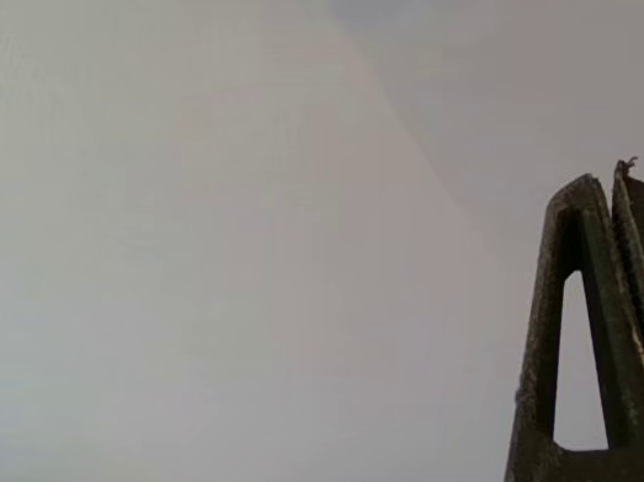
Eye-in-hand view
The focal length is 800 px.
Identify whichever of the spot at (308, 440) and the spot at (16, 241) lies farther from the camera.
(a) the spot at (308, 440) (b) the spot at (16, 241)
Answer: (a) the spot at (308, 440)
Determine the distance from the spot at (496, 357) to the spot at (16, 241).
(a) 143 centimetres (b) 33 centimetres (c) 69 centimetres
Answer: (b) 33 centimetres
depth of the spot at (496, 357)
(a) 57 centimetres (b) 30 centimetres
Answer: (a) 57 centimetres
Along the viewing direction, how far away is the spot at (221, 293)?
(a) 33 centimetres (b) 58 centimetres (c) 100 centimetres
Answer: (b) 58 centimetres
